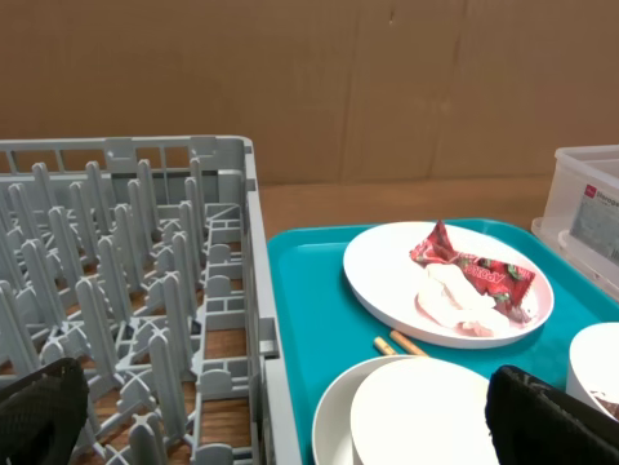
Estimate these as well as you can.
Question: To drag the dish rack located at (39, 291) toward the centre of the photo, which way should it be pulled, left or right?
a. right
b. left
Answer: a.

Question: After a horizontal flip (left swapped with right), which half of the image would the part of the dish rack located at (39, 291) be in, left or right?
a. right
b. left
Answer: a.

